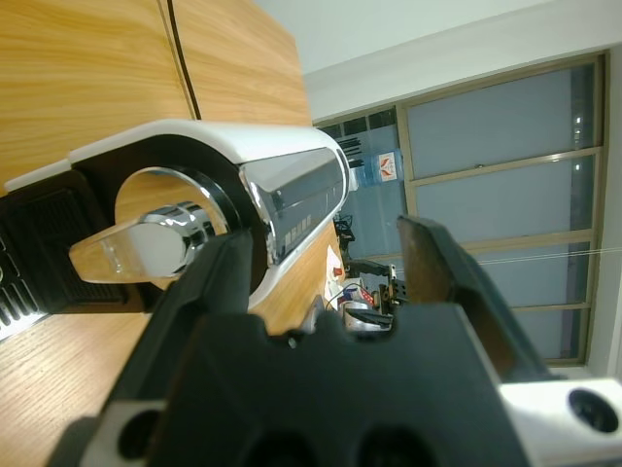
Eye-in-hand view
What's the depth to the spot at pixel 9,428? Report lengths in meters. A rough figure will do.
about 0.19 meters
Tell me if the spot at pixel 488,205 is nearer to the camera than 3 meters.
yes
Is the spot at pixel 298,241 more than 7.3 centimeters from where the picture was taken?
yes
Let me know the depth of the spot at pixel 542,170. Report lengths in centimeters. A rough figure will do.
about 205 centimeters
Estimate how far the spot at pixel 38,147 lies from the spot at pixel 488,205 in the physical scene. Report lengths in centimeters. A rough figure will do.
about 253 centimeters
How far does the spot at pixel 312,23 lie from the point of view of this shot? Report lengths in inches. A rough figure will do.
about 75 inches
